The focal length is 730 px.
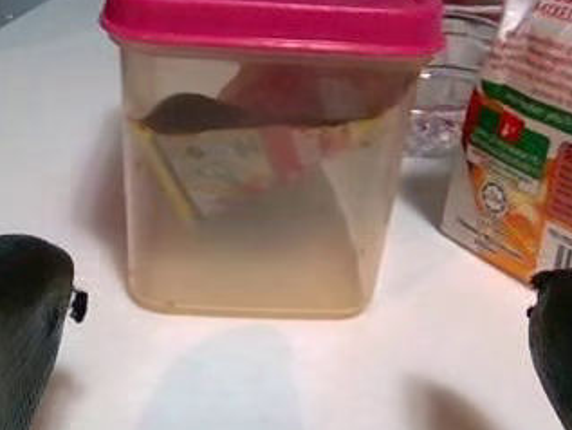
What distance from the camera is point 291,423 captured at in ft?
0.436

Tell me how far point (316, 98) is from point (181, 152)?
0.092 ft

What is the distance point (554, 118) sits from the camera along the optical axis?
0.157 metres

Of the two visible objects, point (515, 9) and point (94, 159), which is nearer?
point (515, 9)

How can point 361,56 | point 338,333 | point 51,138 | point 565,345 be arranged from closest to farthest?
point 565,345 → point 361,56 → point 338,333 → point 51,138

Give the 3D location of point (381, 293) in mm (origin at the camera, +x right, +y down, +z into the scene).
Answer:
(22, 18, 171)

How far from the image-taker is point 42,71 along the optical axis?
302 mm

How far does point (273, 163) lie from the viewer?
0.467ft

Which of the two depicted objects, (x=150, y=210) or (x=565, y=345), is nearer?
(x=565, y=345)

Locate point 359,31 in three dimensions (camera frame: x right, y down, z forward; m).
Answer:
(0.013, -0.032, 0.128)

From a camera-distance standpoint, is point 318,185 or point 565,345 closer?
point 565,345

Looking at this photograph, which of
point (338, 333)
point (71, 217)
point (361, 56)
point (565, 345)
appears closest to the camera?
point (565, 345)

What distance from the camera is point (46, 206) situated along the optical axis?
19.4 centimetres

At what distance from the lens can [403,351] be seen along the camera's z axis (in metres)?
0.154

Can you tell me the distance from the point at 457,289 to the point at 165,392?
7.5cm

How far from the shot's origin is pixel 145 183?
0.145 m

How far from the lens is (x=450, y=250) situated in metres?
0.190

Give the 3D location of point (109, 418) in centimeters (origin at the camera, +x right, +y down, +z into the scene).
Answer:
(-3.2, 3.6, 13.0)

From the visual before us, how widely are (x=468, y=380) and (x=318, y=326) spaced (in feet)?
0.106

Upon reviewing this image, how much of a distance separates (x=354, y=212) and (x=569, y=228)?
0.048 m

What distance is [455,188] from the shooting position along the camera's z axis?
18.9cm

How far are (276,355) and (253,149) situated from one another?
42mm

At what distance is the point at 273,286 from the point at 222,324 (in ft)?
0.044
